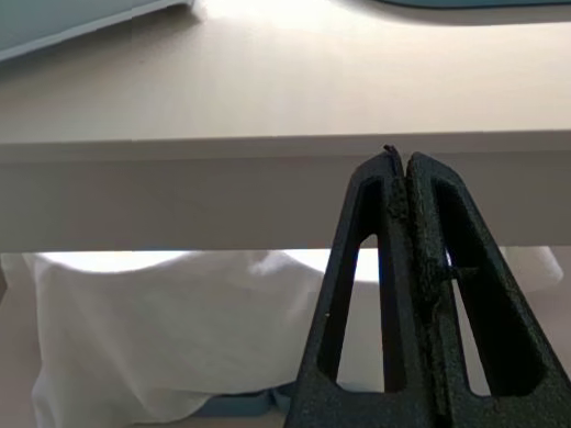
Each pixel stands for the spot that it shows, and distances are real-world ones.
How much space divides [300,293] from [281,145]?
0.943 ft

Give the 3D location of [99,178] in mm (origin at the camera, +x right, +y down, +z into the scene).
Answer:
(-104, -20, 415)

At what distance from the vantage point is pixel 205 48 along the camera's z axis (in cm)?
44.8

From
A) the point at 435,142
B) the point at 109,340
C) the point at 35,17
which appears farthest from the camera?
the point at 109,340

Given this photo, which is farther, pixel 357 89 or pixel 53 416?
pixel 53 416

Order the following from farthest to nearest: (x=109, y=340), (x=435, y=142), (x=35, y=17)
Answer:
(x=109, y=340) → (x=35, y=17) → (x=435, y=142)

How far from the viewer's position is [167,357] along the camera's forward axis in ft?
2.409

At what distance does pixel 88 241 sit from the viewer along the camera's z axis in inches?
18.07

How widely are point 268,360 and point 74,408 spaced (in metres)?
0.222

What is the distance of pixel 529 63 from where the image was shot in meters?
0.406

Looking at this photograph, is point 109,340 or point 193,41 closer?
point 193,41

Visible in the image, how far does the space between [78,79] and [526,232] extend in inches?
11.14

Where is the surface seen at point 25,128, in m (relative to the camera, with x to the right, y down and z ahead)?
(-0.143, -0.047, 0.411)

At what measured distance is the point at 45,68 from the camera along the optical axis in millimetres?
449

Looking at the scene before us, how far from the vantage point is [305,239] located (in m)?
0.439

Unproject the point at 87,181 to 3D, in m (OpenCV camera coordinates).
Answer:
(-0.112, -0.018, 0.419)

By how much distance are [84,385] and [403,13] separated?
52.1 cm

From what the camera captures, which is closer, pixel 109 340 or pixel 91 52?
pixel 91 52

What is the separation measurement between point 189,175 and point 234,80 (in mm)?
62

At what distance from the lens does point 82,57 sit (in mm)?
453

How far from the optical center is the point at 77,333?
2.381ft

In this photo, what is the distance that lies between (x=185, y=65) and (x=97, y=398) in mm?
463

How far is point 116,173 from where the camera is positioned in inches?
16.24
